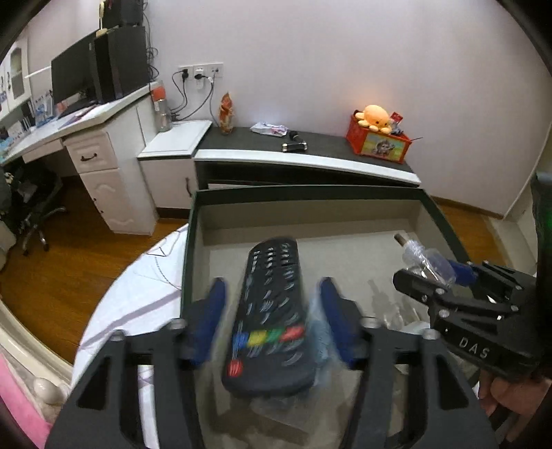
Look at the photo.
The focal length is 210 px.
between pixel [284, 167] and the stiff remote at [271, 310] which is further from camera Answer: Pixel [284, 167].
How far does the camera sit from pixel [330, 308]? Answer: About 0.095m.
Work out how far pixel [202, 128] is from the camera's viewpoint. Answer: About 1.027m.
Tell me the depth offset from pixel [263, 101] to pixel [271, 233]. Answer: About -0.799m.
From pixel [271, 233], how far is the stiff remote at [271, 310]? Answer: About 0.106m.
